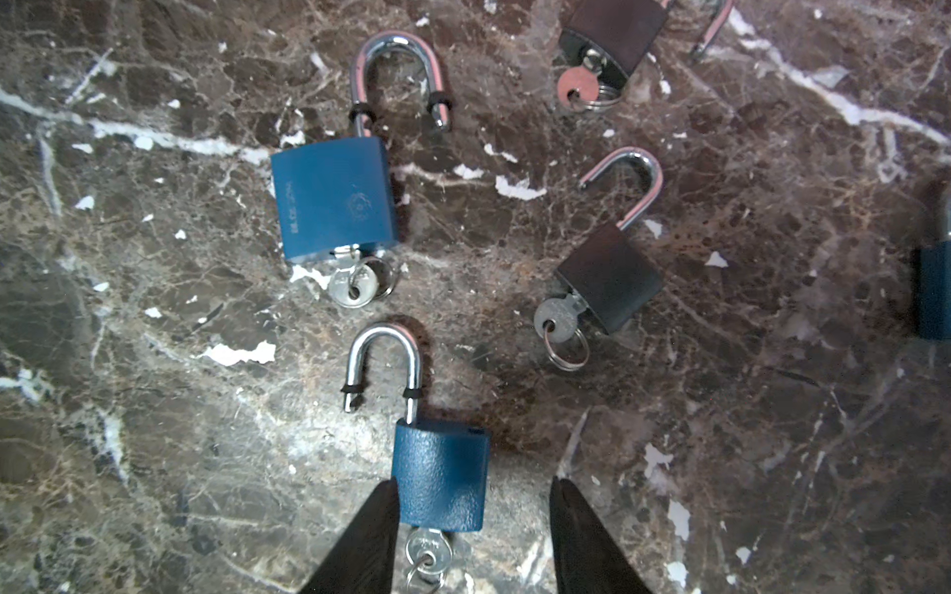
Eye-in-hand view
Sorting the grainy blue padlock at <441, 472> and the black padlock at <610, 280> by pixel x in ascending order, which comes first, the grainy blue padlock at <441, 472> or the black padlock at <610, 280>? the grainy blue padlock
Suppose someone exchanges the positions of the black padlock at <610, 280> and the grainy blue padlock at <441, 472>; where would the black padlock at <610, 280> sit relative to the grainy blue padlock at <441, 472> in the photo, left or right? left
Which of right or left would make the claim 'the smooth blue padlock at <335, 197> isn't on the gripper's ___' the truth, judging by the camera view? right
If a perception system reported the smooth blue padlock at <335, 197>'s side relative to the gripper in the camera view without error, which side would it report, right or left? left
